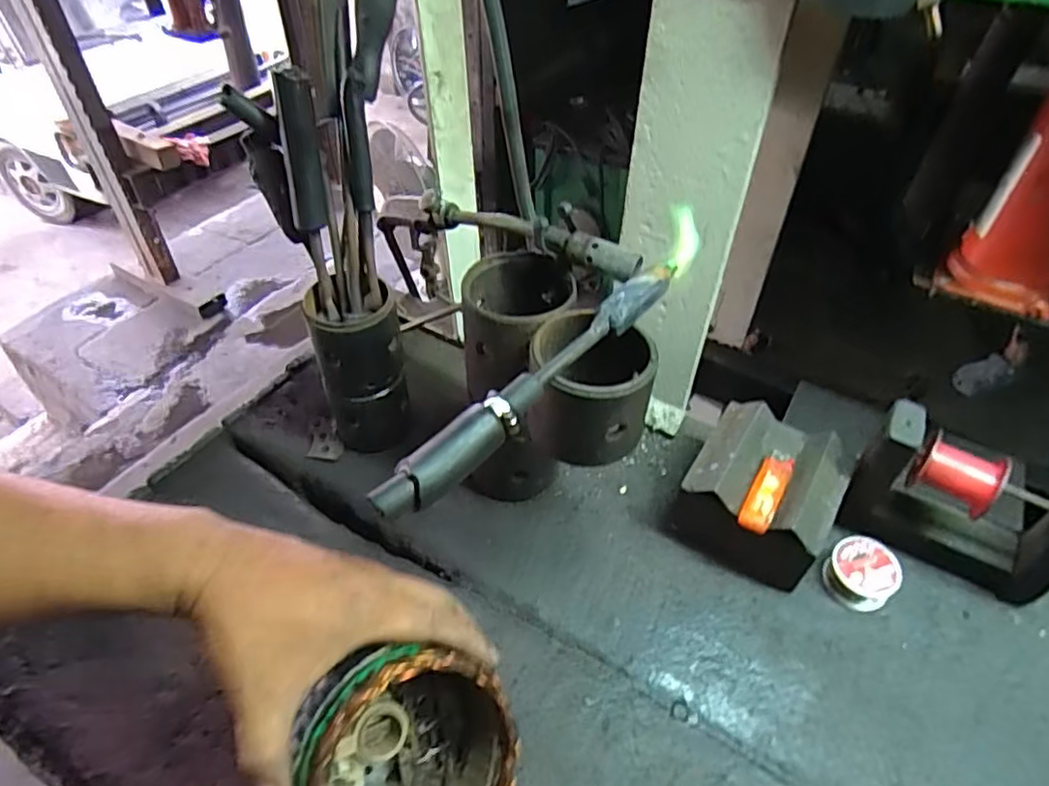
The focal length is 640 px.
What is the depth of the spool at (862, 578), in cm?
56.4
